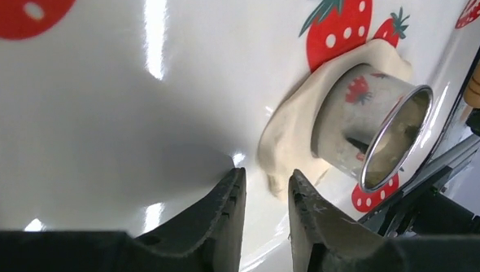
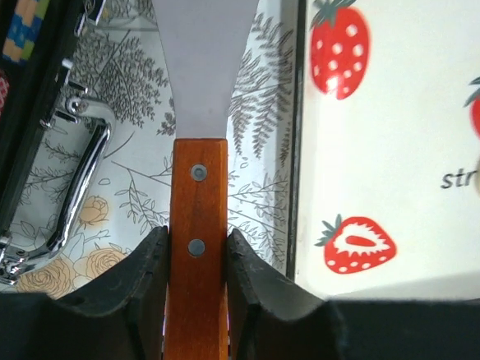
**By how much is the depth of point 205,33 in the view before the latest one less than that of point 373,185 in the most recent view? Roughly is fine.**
146 millimetres.

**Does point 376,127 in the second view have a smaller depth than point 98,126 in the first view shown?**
No.

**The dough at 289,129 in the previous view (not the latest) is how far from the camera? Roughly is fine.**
Approx. 154 millimetres.

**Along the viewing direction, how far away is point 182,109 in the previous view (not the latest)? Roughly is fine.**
Approx. 116 millimetres.

